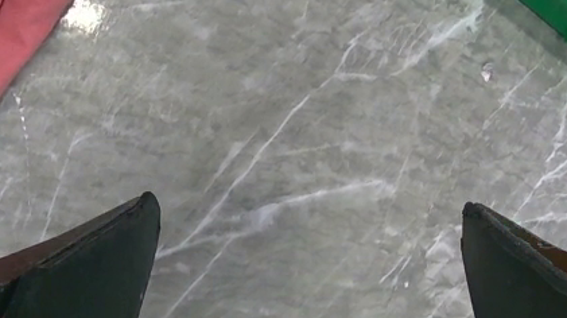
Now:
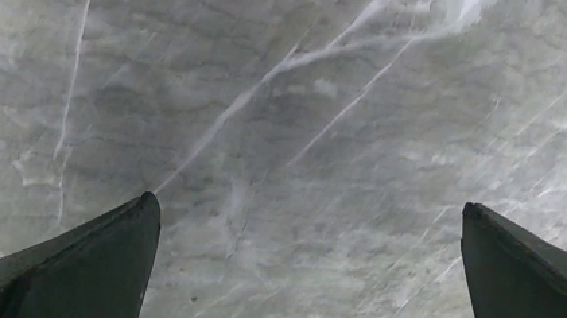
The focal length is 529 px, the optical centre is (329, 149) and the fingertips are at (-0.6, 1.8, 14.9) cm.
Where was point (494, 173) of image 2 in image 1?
out of view
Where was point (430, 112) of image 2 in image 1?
[252, 280]
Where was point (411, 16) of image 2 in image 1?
[229, 224]
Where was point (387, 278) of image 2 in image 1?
out of view
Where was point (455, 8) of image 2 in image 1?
[256, 218]
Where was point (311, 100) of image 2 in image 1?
[174, 276]
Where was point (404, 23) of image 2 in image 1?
[226, 228]
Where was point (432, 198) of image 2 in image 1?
out of view
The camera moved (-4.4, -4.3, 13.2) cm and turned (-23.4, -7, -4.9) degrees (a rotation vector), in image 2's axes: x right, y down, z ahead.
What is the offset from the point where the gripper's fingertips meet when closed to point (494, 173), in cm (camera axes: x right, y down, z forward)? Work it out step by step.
Match in image 1: out of view, so can't triangulate
Depth ≈ 22.0 cm
Right of the camera = (x − centre x) × depth / focal length = (494 − 329) × 22.0 / 529 = 6.9 cm
Down from the camera = (y − centre y) × depth / focal length = (173 − 149) × 22.0 / 529 = 1.0 cm
From the fingertips = (right, down, depth) − fingertips = (6.9, 1.0, 22.0) − (-0.6, 1.8, 14.9) = (7.5, -0.8, 7.1) cm
Would the fingertips close on that exact spot? no
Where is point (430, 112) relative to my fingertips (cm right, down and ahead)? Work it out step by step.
Match in image 1: (252, 280)
Lens distortion: small
With the camera's turn undone = (252, 280) rotated by (23.4, 7, 4.9) degrees = (317, 56)
Shift in x = 317 − 430 = -113 px
Pixels from centre = 317 − 329 = -12 px
Depth = (focal length × move right − pixels from centre × move ahead) / shift = (529 × (-4.4) − (-12) × 13.2) / (-113) = (-2327.6 − (-158.4)) / (-113) = -2169.2 / (-113) = 19.2 cm
Right of the camera = (x − centre x) × depth / focal length = (430 − 329) × 19.2 / 529 = 3.7 cm
Down from the camera = (y − centre y) × depth / focal length = (112 − 149) × 19.2 / 529 = -1.3 cm
From the fingertips = (right, down, depth) − fingertips = (3.7, -1.3, 19.2) − (-0.6, 1.8, 14.9) = (4.3, -3.1, 4.3) cm
Would the fingertips close on that exact spot? no
